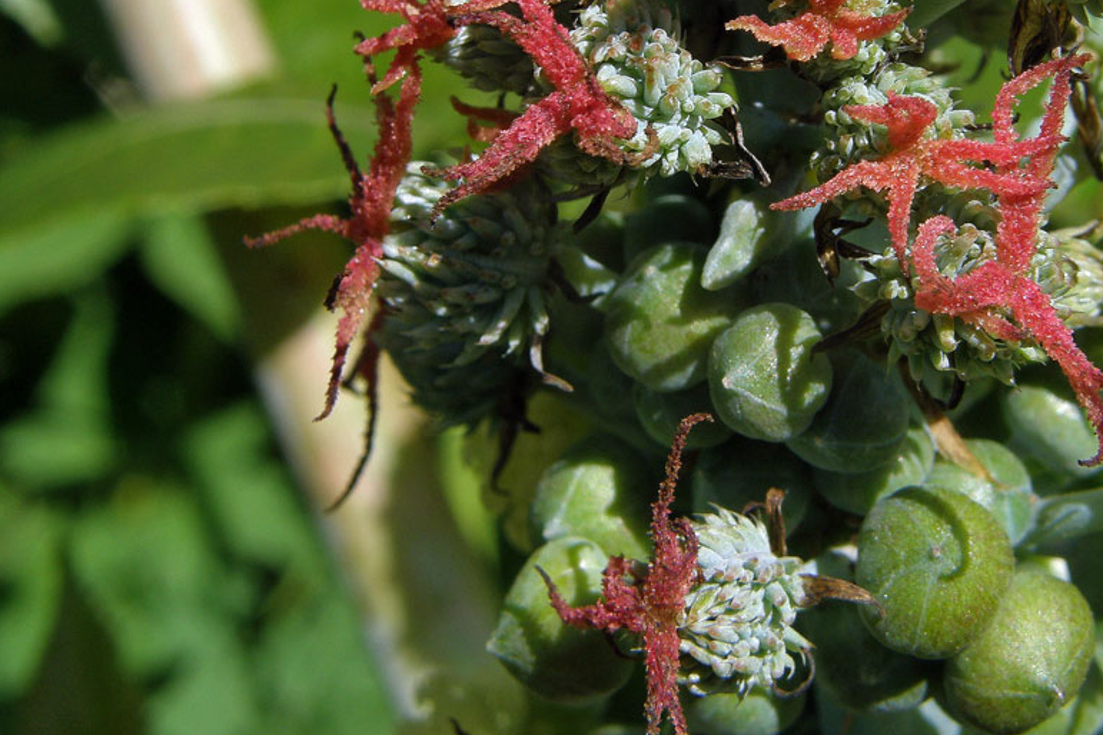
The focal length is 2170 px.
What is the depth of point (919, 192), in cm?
10.9
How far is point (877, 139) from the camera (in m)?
0.106
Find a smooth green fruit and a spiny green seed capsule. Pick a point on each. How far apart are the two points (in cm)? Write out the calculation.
Smooth green fruit: at (932, 569), depth ≈ 11.0 cm
Spiny green seed capsule: at (464, 293), depth ≈ 11.5 cm
Gap in the image plane ≈ 2.8 cm
Depth gap = 11.5 − 11.0 = 0.5 cm
Straight-line distance = √(gap in the image plane² + depth gap²) = √(2.8² + 0.5²) = 2.8 cm
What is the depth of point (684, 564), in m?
0.110
